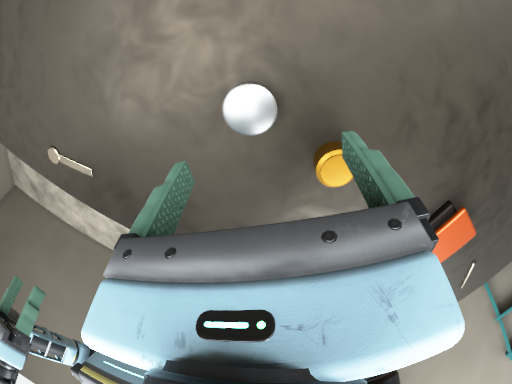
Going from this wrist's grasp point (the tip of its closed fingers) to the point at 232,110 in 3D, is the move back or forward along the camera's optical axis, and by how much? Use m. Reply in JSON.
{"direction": "forward", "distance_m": 0.057}

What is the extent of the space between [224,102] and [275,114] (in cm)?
5.2

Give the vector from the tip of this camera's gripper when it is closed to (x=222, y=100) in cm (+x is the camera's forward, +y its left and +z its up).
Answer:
(7.0, 4.1, 7.5)

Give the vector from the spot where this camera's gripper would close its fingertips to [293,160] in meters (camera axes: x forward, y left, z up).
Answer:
(0.113, -0.041, 0.014)

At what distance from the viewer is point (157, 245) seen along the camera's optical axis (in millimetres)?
71

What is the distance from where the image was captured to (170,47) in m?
0.182

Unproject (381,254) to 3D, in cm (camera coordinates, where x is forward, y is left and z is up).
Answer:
(4.9, -3.3, -1.6)

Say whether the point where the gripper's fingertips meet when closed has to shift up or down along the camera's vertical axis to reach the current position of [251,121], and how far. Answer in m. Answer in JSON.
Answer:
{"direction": "up", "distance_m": 0.047}

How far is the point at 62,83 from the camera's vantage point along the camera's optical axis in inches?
7.63

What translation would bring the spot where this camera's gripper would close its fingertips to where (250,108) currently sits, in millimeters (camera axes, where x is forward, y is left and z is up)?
(55, 11, 58)

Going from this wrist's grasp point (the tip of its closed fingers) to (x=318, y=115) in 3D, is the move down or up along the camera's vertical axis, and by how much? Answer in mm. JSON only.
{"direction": "up", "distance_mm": 60}

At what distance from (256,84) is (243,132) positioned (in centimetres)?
5.3

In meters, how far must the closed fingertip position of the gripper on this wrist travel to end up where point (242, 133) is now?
0.085

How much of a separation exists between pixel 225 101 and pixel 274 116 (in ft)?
0.168

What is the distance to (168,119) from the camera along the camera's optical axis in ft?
0.773

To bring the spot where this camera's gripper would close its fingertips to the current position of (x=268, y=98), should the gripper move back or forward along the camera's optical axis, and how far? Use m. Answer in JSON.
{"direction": "forward", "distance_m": 0.048}

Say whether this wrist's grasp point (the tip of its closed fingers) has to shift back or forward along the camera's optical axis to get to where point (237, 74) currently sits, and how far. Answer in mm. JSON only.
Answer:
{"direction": "forward", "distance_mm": 51}

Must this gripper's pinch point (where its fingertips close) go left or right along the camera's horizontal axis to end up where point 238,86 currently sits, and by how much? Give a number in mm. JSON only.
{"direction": "left", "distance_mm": 22}

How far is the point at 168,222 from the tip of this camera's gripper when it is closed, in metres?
0.077

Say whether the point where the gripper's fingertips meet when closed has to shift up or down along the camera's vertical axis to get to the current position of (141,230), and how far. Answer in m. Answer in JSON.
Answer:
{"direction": "down", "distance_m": 0.044}
